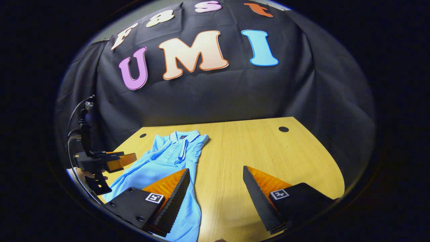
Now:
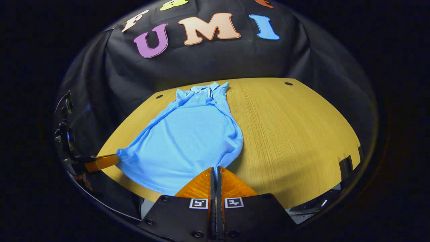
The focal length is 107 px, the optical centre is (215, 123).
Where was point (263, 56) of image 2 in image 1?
[257, 91]
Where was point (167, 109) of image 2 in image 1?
[140, 161]
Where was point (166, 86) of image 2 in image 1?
[152, 123]
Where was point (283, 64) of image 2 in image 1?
[281, 99]
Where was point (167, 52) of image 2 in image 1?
[148, 86]
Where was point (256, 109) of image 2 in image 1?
[224, 184]
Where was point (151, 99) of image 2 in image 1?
[134, 137]
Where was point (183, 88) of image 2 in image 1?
[165, 131]
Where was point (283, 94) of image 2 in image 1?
[271, 153]
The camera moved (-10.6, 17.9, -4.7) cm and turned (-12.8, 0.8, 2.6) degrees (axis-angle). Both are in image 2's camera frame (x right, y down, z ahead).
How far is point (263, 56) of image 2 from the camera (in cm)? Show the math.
Same point in image 1: (257, 91)
Lens distortion: too large to triangulate
Estimated depth ≈ 51.3 cm
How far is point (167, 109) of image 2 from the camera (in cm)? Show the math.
Same point in image 1: (140, 161)
Lens distortion: too large to triangulate
Estimated depth ≈ 41.3 cm
